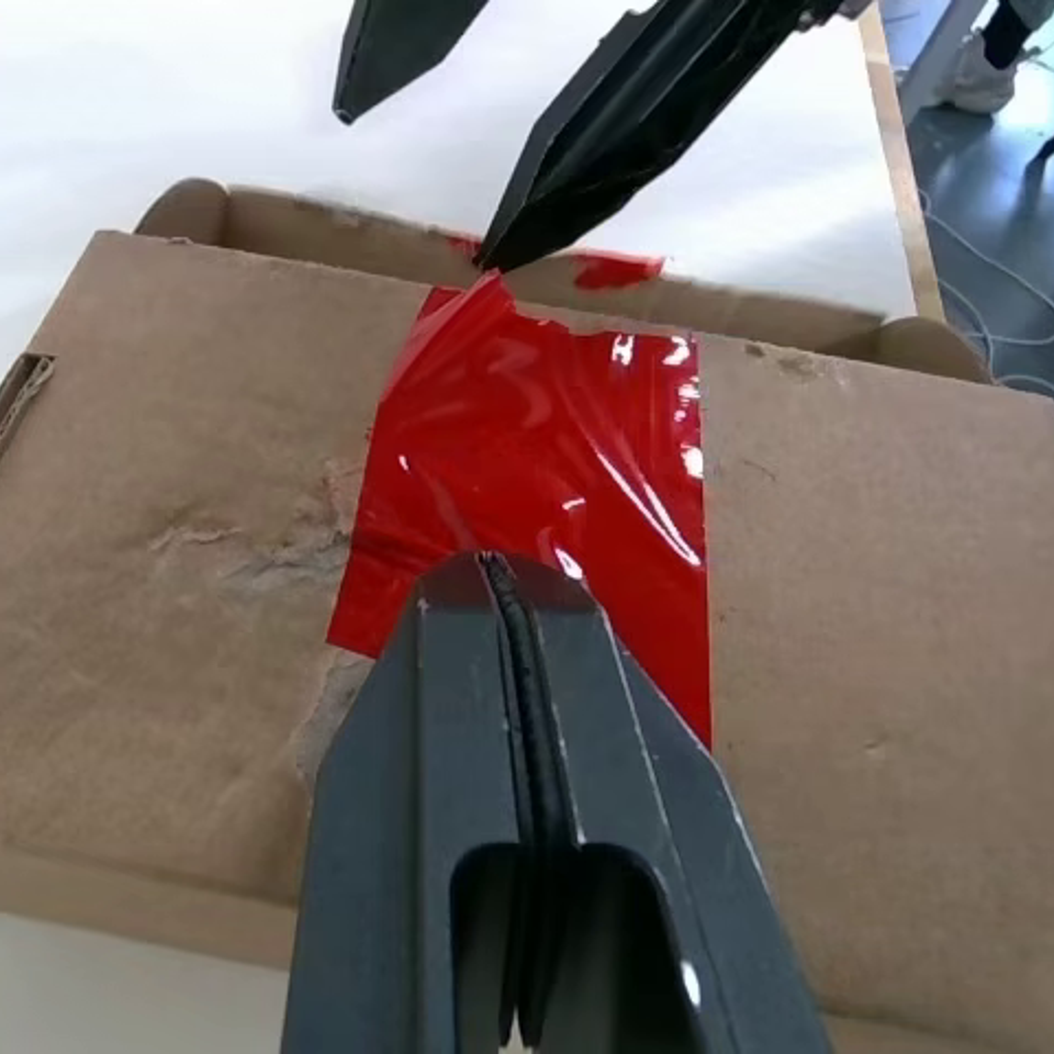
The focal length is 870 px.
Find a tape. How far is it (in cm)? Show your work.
Position in the image: (528, 438)
Opposite edges: (370, 448), (706, 533)
Apparent size = √((706 - 370)² + (533 - 448)²) = 347 px
True size ≈ 5.0 cm
Distance = focal length · true size / apparent size = 870 · 5.0 / 347 = 12.5 cm
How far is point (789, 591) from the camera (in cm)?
12.0
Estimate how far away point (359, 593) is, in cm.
11.4
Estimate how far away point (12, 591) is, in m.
0.11
